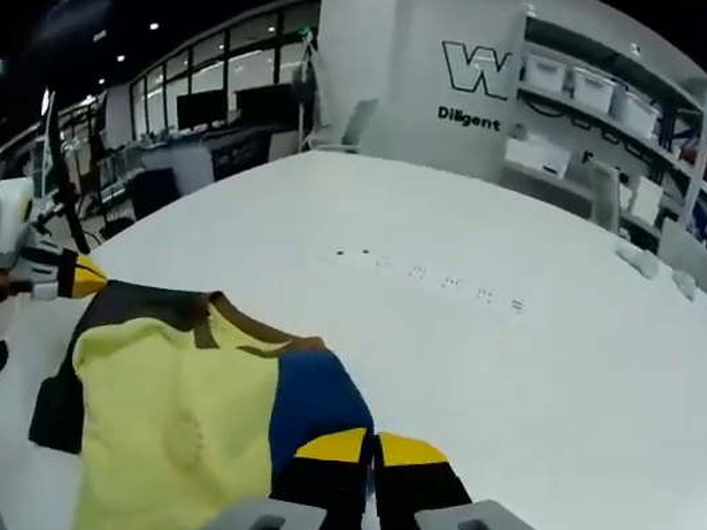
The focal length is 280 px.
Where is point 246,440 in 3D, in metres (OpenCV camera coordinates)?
(-0.067, 0.104, 0.138)

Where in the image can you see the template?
(52, 415)

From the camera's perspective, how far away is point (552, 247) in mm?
437

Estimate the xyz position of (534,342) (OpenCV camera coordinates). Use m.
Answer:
(0.188, 0.076, 0.243)

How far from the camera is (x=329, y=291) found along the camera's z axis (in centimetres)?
30.2

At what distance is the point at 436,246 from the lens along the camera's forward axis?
15.64 inches

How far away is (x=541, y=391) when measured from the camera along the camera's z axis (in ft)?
0.635

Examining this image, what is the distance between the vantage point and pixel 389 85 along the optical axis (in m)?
1.974

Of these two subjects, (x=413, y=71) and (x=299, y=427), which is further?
(x=413, y=71)

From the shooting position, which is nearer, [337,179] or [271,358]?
[271,358]

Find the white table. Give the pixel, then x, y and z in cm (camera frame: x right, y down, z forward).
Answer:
[497,354], at (13.5, 8.1, 23.1)

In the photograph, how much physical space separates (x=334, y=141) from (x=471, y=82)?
1.283 meters

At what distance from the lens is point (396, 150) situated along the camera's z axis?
7.908ft

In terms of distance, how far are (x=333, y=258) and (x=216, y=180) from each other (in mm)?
1915

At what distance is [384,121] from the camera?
221.0cm

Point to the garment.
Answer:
(169, 436)

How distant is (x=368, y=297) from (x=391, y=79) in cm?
229.2

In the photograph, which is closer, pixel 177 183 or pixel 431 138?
pixel 177 183

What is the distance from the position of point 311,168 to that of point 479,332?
0.646 m

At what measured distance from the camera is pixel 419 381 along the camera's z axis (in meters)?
0.208
